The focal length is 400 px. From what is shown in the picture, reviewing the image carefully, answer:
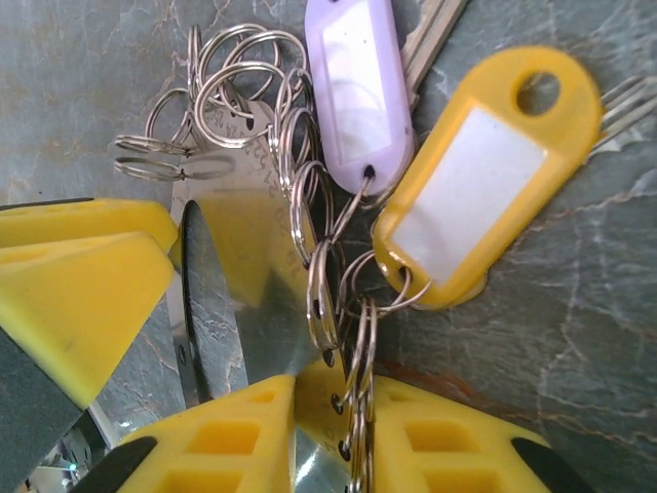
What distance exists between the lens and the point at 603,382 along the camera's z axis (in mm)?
63

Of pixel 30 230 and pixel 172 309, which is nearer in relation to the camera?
pixel 30 230

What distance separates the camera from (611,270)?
2.34 inches

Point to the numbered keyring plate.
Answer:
(247,267)

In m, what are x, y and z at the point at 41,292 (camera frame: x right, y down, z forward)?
(-0.059, 0.010, 0.081)

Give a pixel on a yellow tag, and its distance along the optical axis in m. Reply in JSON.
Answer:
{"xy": [482, 175], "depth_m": 0.066}

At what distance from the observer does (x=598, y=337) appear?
0.204ft

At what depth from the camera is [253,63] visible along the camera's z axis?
0.101 metres

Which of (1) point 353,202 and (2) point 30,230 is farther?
(2) point 30,230

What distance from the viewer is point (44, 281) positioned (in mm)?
82

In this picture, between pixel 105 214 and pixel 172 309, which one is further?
pixel 172 309

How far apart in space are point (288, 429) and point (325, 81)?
0.070 metres

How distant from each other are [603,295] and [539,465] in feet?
0.088

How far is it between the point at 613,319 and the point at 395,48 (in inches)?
2.32

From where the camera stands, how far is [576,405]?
66 millimetres

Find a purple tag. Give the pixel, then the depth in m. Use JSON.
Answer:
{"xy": [359, 86], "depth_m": 0.080}

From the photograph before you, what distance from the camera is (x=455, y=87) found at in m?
0.071

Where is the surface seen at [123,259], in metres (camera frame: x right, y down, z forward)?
(-0.051, 0.004, 0.097)

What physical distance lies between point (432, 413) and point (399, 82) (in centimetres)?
6.1

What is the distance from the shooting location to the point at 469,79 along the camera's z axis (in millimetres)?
66
